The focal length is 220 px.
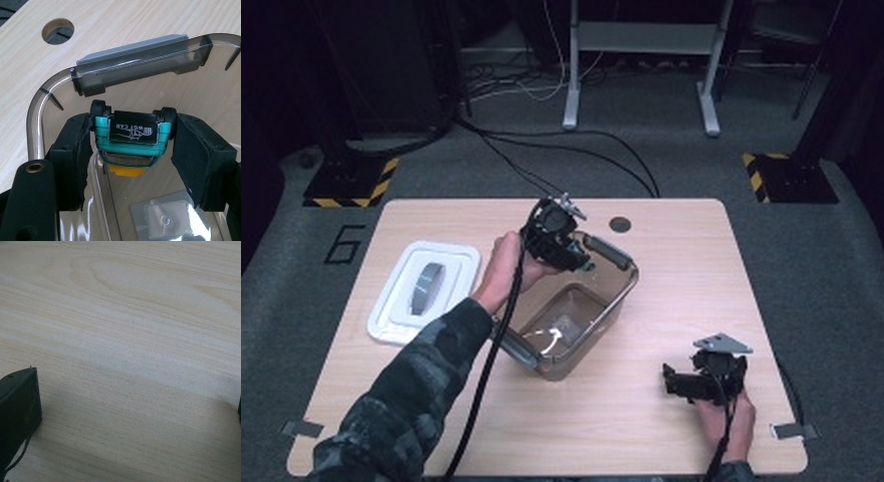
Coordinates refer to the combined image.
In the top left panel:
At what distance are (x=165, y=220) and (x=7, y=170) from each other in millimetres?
190

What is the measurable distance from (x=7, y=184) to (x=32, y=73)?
0.15 meters

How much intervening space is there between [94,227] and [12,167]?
120 mm

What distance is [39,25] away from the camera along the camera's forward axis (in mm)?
332

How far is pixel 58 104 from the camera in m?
0.15

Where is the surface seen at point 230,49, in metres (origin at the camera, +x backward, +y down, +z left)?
(-0.151, -0.049, -0.075)

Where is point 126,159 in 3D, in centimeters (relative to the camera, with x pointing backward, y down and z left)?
(-12.3, 2.2, -0.3)

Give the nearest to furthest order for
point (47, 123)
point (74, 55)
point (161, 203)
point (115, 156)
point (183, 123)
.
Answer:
point (183, 123) < point (115, 156) < point (47, 123) < point (161, 203) < point (74, 55)

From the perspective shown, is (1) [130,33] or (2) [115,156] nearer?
(2) [115,156]

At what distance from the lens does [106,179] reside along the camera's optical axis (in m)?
0.25

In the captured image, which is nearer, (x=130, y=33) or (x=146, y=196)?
(x=146, y=196)

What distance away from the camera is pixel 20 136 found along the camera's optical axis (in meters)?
0.27

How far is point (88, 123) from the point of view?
0.324 ft

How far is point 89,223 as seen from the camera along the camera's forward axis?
0.23 meters

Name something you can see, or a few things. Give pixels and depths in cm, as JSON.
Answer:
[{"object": "small teal toy car", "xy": [130, 137], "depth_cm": 10.2}]

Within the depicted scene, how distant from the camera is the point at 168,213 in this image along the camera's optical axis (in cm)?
23.0

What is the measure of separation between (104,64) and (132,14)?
221mm

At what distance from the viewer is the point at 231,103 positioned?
272 mm
